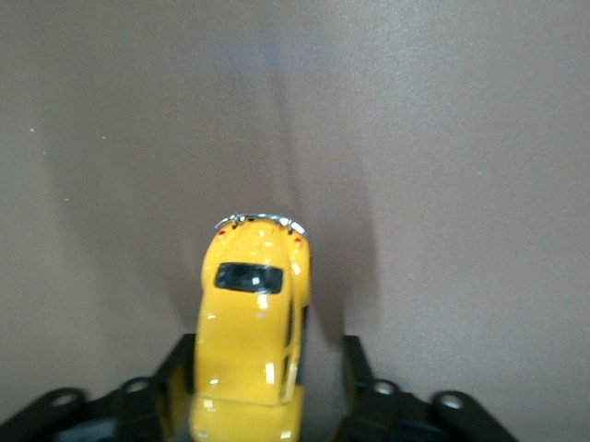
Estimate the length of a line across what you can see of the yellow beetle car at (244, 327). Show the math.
Physical span ≈ 4.0 cm
Edge pixels: (197, 325), (302, 331)
Apparent span = √((302 - 197)² + (331 - 325)²) = 105 px
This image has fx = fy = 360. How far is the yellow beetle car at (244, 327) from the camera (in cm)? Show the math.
Distance from the camera = focal length × physical span / apparent span = 360 × 4.0 / 105 = 13.7 cm
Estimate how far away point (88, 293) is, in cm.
17.3
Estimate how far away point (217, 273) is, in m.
0.135
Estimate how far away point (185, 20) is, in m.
0.160
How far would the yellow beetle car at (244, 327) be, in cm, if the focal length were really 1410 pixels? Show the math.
Distance from the camera = focal length × physical span / apparent span = 1410 × 4.0 / 105 = 53.7 cm
